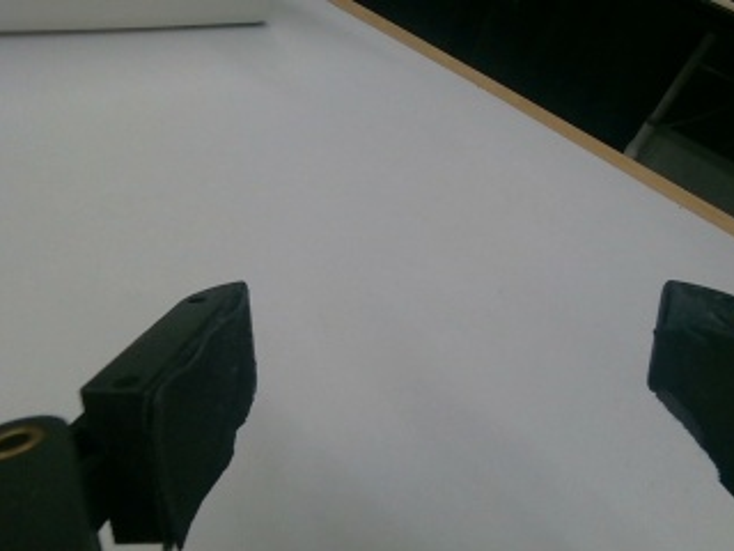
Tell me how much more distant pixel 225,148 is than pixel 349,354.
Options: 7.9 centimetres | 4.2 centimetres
7.9 centimetres
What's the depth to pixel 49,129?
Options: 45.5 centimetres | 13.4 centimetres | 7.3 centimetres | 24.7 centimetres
24.7 centimetres
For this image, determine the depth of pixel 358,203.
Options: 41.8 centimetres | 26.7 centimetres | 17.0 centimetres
26.7 centimetres
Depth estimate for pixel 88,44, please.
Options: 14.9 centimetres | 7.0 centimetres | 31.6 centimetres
31.6 centimetres
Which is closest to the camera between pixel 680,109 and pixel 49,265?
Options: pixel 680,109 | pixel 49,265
pixel 49,265
